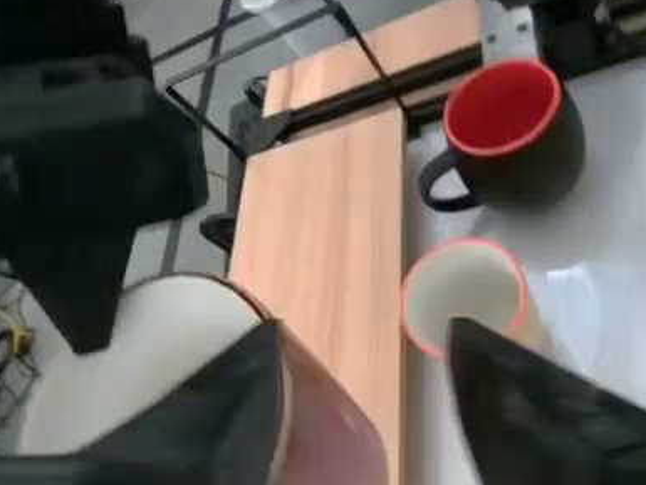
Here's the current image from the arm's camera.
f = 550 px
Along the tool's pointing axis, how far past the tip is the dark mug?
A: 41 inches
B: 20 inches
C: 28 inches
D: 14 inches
D

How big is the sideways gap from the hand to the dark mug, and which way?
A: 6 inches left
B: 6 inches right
B

